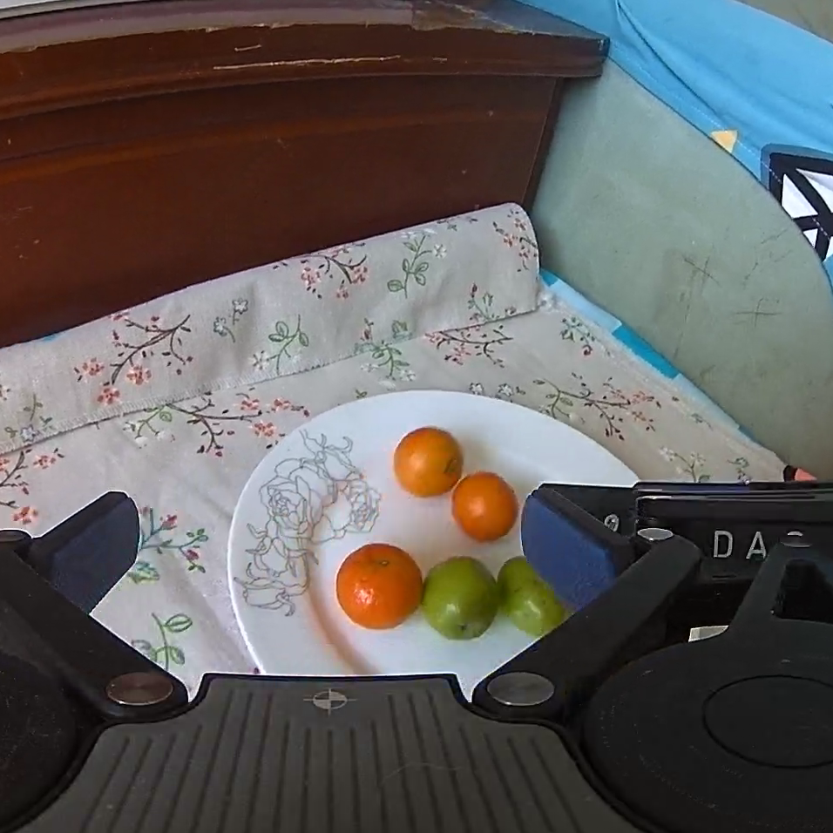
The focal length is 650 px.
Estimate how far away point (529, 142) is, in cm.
42.8
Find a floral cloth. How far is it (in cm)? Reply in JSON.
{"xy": [159, 402], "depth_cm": 31.8}
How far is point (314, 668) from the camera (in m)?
0.208
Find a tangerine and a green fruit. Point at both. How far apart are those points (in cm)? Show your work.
Tangerine: pixel (376, 579), depth ≈ 22.3 cm
Green fruit: pixel (459, 587), depth ≈ 22.2 cm
Offset in the image plane ≈ 3.1 cm
Depth offset = 22.3 - 22.2 = 0.1 cm
Straight-line distance = √(offset in the image plane² + depth offset²) = √(3.1² + 0.1²) = 3.1 cm
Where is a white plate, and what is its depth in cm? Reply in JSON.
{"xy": [323, 497], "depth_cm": 27.5}
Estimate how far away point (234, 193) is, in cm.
32.7
